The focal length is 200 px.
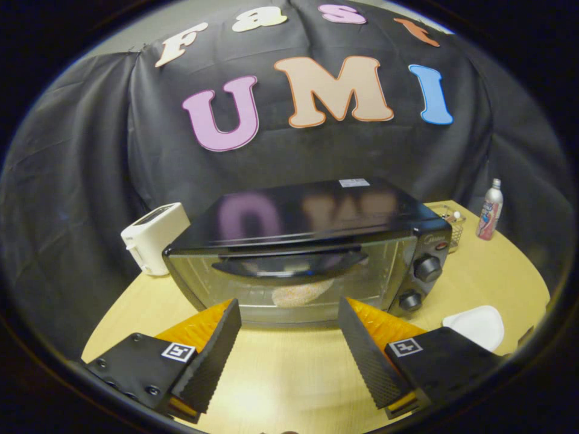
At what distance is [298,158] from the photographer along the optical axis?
0.636 metres

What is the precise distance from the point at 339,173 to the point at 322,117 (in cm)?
22.9

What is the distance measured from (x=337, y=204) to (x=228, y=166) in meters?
0.552

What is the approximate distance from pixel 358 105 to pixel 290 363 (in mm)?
755

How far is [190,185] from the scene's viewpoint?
2.421 ft

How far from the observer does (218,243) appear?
192 mm

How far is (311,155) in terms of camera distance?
62.5 centimetres

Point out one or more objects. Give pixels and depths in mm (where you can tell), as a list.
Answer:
- small wire basket (456, 235)
- white dish (476, 325)
- long dark handle (289, 260): 176 mm
- white toaster (153, 237): 410 mm
- bottle (490, 209)

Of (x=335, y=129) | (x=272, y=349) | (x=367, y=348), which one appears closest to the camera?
(x=367, y=348)

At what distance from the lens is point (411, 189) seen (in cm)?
64.1

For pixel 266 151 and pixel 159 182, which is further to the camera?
pixel 159 182

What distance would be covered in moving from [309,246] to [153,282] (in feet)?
1.558

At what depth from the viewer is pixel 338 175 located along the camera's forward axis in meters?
0.650

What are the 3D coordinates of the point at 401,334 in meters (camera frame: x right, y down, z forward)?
(0.061, 0.073, 0.076)

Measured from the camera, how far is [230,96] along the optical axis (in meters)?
0.552

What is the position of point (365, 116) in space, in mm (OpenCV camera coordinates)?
(246, -380, 530)

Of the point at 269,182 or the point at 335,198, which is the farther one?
the point at 269,182

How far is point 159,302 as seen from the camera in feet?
1.102
